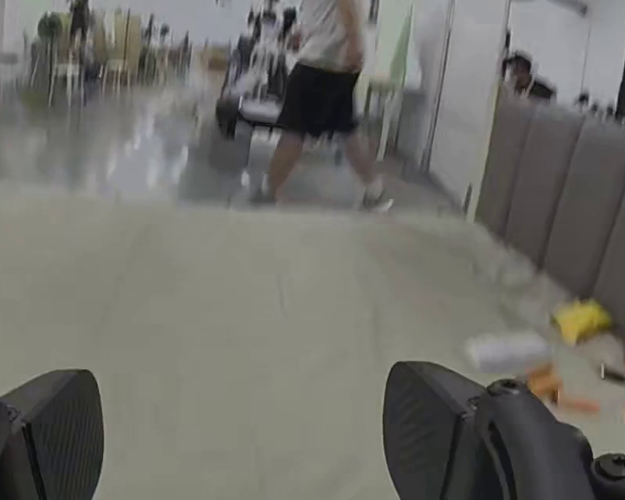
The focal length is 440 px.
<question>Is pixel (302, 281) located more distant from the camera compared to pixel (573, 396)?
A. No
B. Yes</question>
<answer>B</answer>
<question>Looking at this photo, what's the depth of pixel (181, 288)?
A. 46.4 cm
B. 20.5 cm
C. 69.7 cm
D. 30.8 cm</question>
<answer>C</answer>
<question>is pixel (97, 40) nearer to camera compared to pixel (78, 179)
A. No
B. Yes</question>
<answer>A</answer>
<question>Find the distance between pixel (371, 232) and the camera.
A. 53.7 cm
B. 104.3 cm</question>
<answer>B</answer>
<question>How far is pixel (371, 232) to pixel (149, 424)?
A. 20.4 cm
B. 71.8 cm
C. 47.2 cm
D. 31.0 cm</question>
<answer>B</answer>
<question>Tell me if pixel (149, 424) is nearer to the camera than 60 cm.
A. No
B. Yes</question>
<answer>B</answer>
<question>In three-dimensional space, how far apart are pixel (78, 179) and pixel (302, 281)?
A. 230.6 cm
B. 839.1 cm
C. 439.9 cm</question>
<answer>A</answer>
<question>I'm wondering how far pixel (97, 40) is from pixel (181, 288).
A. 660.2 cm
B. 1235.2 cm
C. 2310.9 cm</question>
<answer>A</answer>
